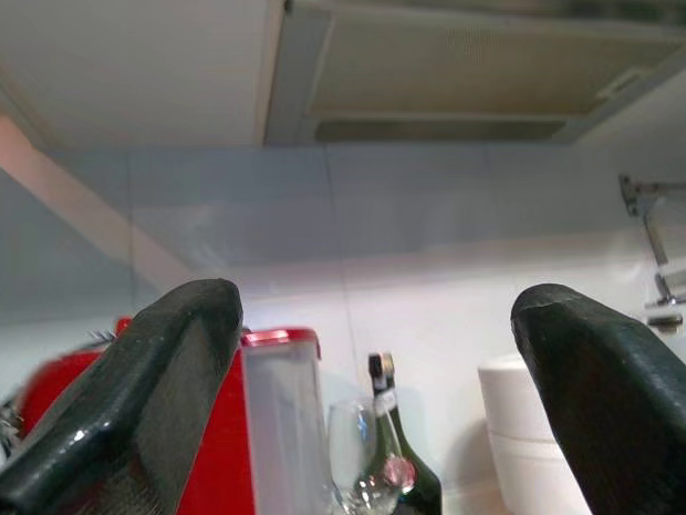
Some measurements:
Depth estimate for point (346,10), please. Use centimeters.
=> About 44.4 centimeters from the camera.
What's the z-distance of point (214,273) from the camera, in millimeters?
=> About 627 millimeters.
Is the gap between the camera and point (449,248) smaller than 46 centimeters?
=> No
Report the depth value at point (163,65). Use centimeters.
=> About 48.8 centimeters from the camera.
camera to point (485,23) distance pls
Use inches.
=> 19.5 inches.
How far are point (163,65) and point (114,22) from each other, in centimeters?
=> Roughly 6.9 centimeters in a straight line.
